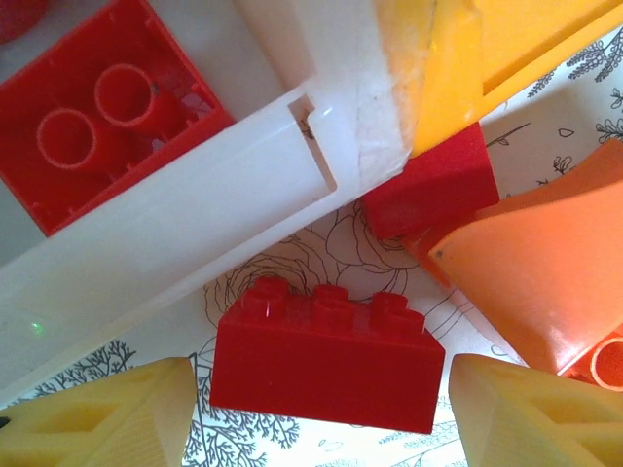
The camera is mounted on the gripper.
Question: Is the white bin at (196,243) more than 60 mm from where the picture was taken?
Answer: Yes.

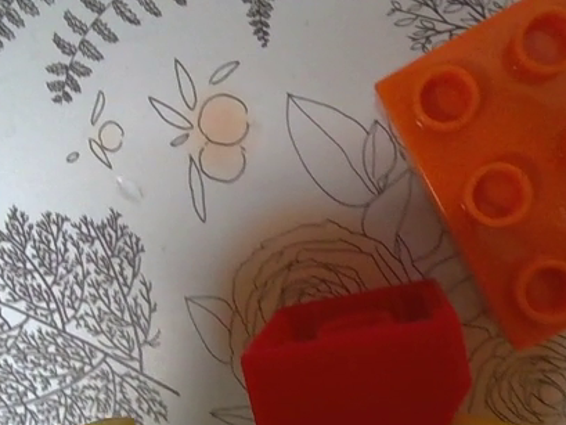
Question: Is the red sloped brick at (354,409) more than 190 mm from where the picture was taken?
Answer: No.

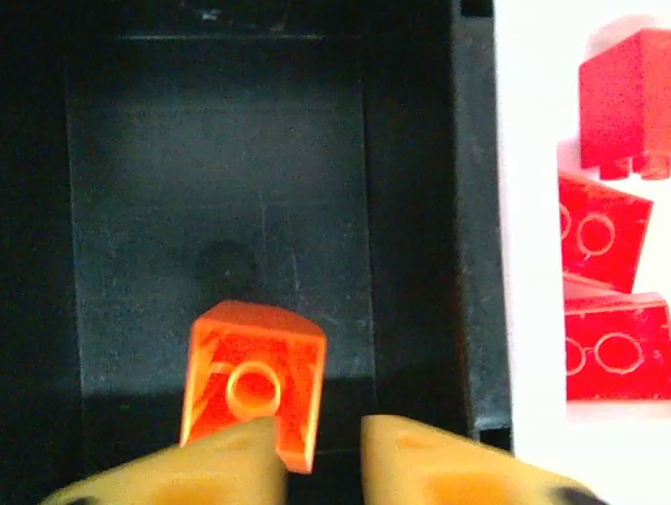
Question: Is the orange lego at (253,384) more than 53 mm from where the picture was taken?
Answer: Yes.

